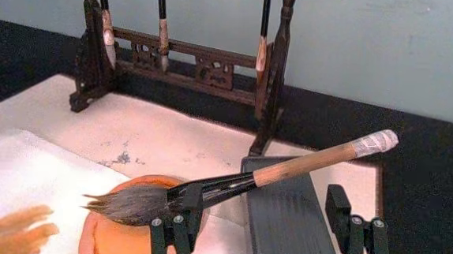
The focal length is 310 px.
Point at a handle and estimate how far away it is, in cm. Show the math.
Location: (383, 140)
Edges: (254, 177), (396, 137)
Apparent size = √((396 − 254)² + (177 − 137)²) = 148 px
Physical size ≈ 11.3 cm
Distance = focal length × physical size / apparent size = 310 × 11.3 / 148 = 23.7 cm
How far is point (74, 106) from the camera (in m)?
0.407
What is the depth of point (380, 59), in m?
0.456
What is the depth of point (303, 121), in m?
0.434
